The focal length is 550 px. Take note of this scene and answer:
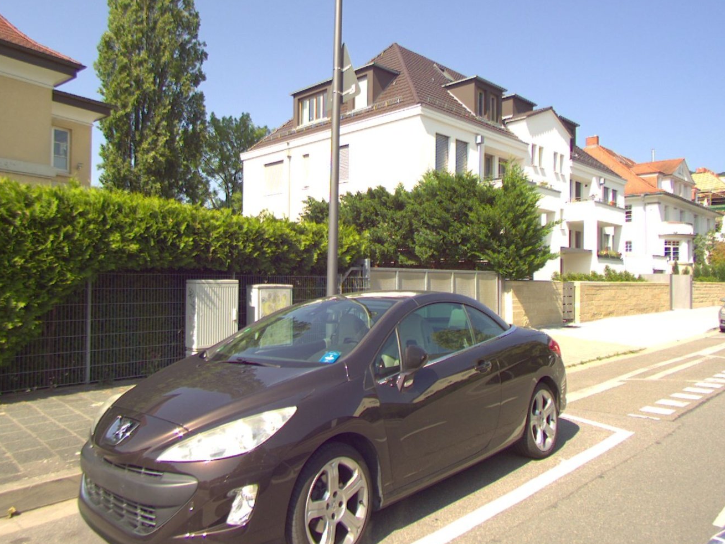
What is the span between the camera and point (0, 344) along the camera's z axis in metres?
5.74

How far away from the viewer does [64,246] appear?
6.23 m

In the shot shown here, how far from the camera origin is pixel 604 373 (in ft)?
31.7

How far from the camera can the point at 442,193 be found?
1548 cm

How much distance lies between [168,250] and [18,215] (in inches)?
79.1

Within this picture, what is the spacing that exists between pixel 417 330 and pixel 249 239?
16.2 feet

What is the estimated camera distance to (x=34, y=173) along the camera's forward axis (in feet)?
46.0

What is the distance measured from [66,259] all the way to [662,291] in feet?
81.1

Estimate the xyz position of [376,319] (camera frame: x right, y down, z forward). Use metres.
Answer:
(0.09, 0.31, 3.77)

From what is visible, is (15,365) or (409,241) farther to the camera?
(409,241)

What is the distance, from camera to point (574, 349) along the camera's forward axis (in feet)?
41.1

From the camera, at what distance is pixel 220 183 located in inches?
2268

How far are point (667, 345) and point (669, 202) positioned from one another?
4125cm

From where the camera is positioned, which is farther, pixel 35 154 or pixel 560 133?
pixel 560 133

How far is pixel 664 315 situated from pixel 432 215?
11255mm

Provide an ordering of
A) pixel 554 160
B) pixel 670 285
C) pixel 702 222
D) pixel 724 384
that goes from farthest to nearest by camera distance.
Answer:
1. pixel 702 222
2. pixel 554 160
3. pixel 670 285
4. pixel 724 384

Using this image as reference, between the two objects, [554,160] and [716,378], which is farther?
[554,160]

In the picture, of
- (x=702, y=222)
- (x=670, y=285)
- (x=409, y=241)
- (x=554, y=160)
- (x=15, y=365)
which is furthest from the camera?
(x=702, y=222)

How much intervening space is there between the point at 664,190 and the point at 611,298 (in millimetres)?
32374

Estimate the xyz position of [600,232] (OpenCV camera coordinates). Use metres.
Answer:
(12.81, -2.11, 32.16)

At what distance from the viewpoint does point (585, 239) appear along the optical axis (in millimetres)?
36214

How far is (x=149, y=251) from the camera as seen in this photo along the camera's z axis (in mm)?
7154

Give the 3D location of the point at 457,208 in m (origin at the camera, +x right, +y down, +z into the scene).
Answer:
(2.49, -1.65, 15.26)
